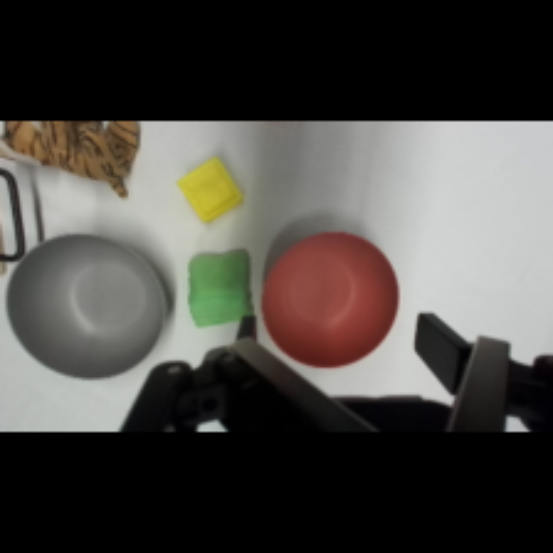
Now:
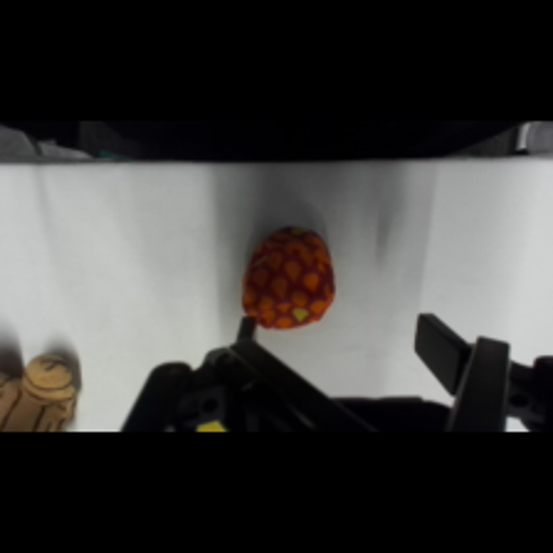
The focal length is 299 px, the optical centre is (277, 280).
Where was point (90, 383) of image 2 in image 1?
[145, 146]
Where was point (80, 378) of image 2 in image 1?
[139, 141]
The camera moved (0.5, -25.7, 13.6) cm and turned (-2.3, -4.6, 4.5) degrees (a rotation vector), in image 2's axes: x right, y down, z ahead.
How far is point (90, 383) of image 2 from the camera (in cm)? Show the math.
In image 1: (145, 146)
Lens distortion: small
With the camera's turn undone = (145, 146) rotated by (2.3, 4.6, -4.5) degrees = (160, 146)
Shift in y = 146 - 383 = -237 px
Pixels from centre = 146 - 280 = -134 px
Depth = (focal length · move down - pixels from centre · move ahead) / shift = (299 · (-25.7) - (-134) · 13.6) / (-237) = (-7684.3 - (-1822.4)) / (-237) = -5861.9 / (-237) = 24.7 cm
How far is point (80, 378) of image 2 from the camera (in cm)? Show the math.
In image 1: (139, 141)
Lens distortion: small
With the camera's turn undone = (139, 141) rotated by (2.3, 4.6, -4.5) degrees = (154, 142)
Shift in y = 142 - 378 = -236 px
Pixels from centre = 142 - 280 = -138 px
Depth = (focal length · move down - pixels from centre · move ahead) / shift = (299 · (-25.7) - (-138) · 13.6) / (-236) = (-7684.3 - (-1876.8)) / (-236) = -5807.5 / (-236) = 24.6 cm
